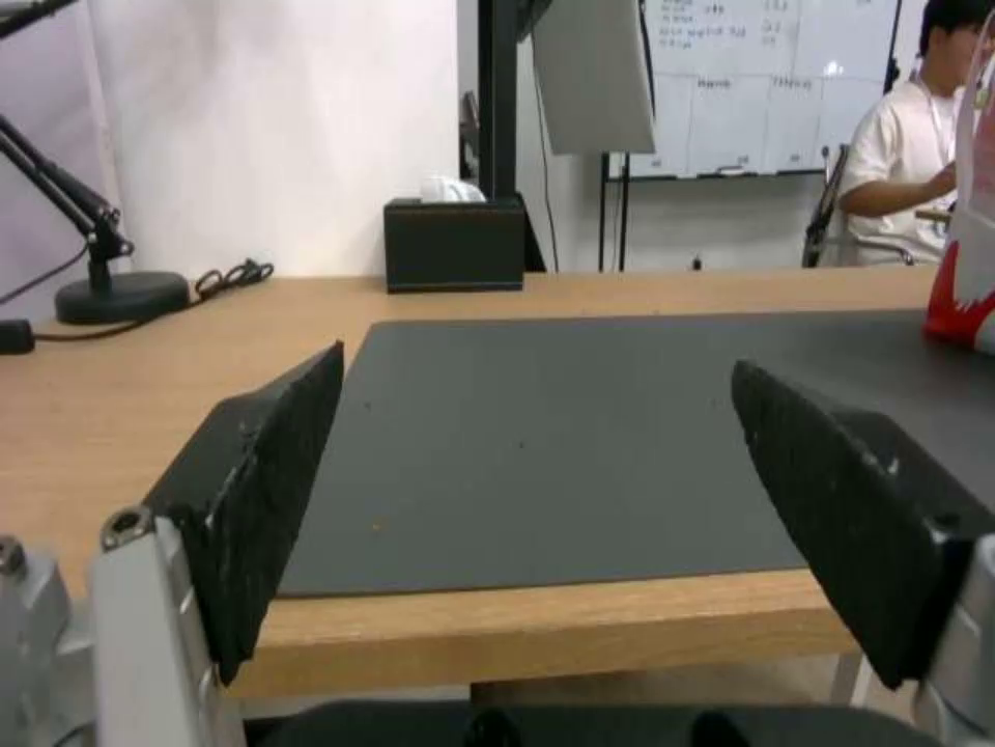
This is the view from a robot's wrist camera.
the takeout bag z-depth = 0.51 m
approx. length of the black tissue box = 0.20 m
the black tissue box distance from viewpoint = 0.73 m
